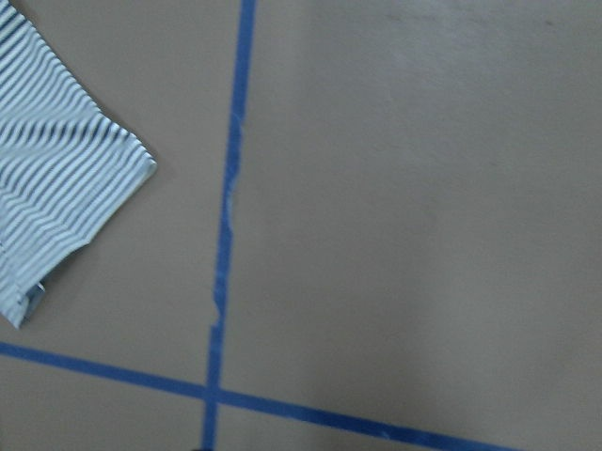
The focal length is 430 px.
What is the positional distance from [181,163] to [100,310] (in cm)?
11.9

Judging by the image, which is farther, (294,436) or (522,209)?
(294,436)

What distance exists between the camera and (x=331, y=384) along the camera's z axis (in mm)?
272

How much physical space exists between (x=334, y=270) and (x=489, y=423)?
0.418ft

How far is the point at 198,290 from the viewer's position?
0.287 m

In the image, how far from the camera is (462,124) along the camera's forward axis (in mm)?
250

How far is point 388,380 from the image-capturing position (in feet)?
0.871

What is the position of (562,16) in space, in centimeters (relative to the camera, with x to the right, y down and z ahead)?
(14.3, -11.4, 23.7)

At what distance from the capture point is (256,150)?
27.5 centimetres

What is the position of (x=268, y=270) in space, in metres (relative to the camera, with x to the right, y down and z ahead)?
(-0.021, 0.029, 0.277)

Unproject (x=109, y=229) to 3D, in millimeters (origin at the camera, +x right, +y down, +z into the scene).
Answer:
(-132, 4, 298)

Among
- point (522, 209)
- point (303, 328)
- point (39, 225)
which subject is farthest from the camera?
point (39, 225)

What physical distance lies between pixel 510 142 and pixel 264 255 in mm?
159

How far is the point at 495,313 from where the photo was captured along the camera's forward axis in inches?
9.91

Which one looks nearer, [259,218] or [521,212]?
[521,212]

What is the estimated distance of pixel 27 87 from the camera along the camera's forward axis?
306 millimetres

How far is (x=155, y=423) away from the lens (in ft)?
0.976

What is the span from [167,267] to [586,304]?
0.254 metres

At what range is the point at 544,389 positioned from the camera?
0.816ft

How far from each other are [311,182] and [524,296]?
0.459 ft

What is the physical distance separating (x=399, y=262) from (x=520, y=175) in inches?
3.31

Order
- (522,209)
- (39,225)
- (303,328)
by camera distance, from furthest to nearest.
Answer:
(39,225)
(303,328)
(522,209)

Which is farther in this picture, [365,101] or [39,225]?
[39,225]
